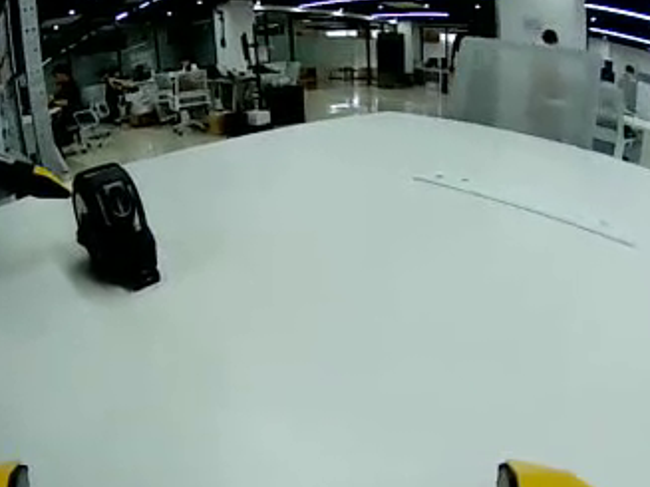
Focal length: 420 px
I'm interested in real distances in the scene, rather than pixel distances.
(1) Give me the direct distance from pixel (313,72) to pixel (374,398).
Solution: 5.834 meters
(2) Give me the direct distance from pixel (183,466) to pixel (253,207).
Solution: 0.324 meters
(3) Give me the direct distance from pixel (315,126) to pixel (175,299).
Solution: 0.732 meters
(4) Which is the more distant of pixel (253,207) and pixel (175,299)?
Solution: Pixel (253,207)
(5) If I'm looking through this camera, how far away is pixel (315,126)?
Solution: 0.941 meters
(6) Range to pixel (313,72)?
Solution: 5.494 meters
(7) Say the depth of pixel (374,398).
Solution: 0.201 meters
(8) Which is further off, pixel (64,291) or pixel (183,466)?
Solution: Pixel (64,291)
